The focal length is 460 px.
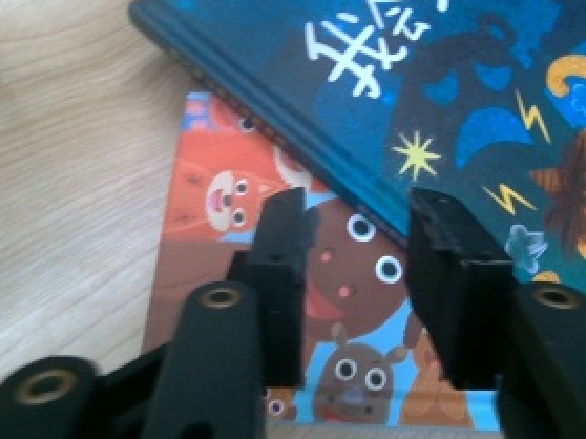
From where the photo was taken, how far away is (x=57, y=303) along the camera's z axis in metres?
0.141

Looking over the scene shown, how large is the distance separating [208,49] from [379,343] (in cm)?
10.5

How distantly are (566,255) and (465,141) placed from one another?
51 millimetres

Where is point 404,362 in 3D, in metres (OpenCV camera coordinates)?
(0.034, 0.043, 0.136)

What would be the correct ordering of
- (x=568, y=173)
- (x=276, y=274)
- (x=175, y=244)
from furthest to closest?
1. (x=568, y=173)
2. (x=175, y=244)
3. (x=276, y=274)

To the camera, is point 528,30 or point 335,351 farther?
point 528,30

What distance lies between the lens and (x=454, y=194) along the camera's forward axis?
14.8cm

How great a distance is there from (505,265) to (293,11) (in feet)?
0.392

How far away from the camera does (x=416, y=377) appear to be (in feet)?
0.444

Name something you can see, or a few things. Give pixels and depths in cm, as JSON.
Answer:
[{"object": "orange book", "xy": [225, 194], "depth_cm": 14.0}]

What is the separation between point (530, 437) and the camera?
0.206ft

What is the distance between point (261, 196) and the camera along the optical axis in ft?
0.466

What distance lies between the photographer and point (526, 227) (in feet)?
0.491

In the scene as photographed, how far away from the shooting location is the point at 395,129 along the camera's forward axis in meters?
0.150

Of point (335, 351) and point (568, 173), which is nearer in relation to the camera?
point (335, 351)

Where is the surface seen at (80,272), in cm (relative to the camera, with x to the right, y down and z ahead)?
(-6.6, 1.6, 14.5)

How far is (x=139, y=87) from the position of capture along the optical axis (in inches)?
6.57

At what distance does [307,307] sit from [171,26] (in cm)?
9.7
